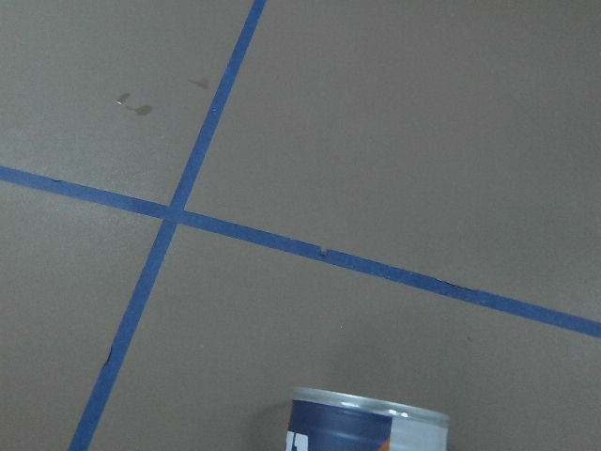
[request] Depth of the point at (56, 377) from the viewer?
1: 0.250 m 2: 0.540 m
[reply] 1
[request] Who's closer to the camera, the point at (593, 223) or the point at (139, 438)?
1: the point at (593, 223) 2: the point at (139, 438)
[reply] 2
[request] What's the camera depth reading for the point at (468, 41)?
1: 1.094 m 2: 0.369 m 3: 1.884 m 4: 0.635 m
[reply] 2
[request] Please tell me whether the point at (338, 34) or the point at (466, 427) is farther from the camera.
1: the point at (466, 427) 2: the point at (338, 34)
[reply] 2
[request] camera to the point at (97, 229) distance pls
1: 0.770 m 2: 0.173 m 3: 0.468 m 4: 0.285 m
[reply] 4
